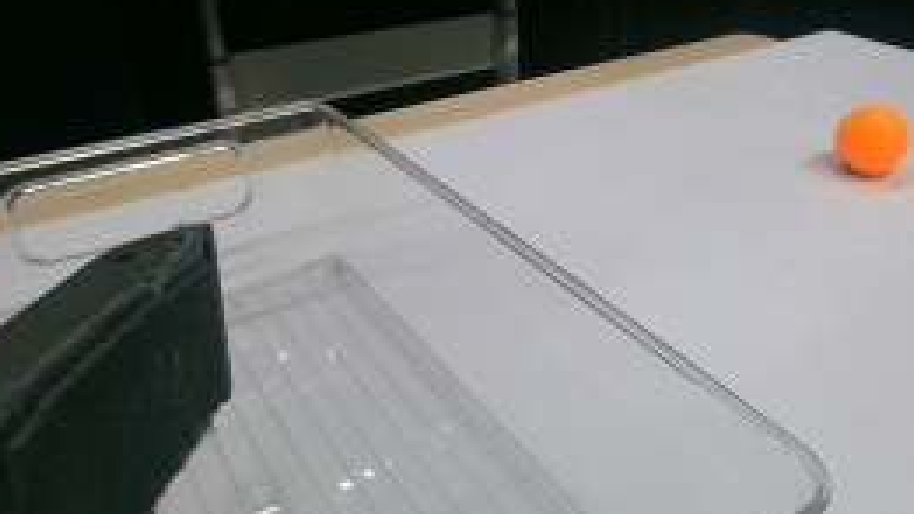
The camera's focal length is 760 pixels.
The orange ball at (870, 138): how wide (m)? It's about 0.041m across.
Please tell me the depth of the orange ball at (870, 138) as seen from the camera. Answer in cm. Roughly 43.0cm.
